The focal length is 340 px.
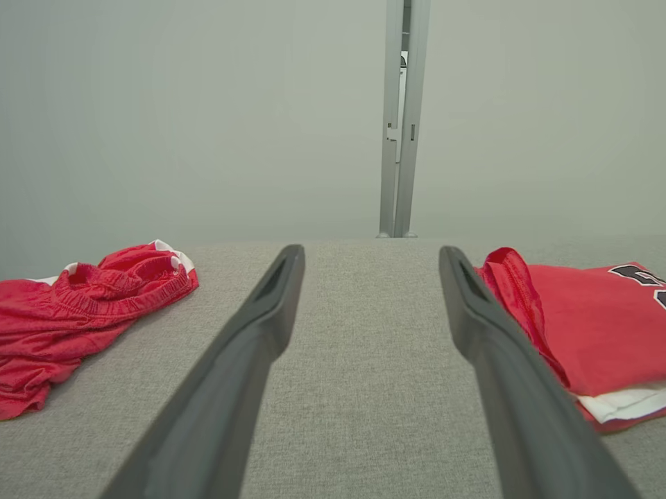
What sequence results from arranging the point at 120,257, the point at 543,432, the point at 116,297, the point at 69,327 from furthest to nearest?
the point at 120,257 → the point at 116,297 → the point at 69,327 → the point at 543,432

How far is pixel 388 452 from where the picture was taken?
0.224m

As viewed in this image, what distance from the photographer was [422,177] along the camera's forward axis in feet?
2.557

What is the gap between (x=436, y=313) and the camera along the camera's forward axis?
13.22 inches

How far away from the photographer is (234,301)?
14.77 inches

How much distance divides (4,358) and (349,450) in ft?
0.897

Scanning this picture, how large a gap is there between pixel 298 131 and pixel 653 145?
0.858 metres

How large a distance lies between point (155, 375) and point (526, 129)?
0.823 meters

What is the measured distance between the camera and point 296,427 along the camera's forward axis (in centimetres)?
24.3

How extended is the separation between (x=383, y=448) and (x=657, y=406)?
0.668 ft

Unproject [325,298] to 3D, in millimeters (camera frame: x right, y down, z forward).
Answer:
(-7, 52, 369)

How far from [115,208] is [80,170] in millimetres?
105

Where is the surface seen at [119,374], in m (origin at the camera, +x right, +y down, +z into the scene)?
(-0.178, 0.104, 0.295)

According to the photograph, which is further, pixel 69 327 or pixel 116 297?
pixel 116 297

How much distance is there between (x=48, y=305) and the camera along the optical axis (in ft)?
0.984

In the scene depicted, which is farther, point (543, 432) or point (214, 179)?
point (214, 179)

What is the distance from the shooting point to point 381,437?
0.765ft

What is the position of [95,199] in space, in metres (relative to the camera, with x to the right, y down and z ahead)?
(-0.545, -0.115, 0.805)

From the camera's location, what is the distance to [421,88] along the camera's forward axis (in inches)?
27.17

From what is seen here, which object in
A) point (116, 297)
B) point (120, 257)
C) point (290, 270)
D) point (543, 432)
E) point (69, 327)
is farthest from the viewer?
point (120, 257)

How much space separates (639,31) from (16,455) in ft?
3.711

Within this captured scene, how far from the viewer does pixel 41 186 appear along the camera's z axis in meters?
0.789

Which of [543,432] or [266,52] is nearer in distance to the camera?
[543,432]
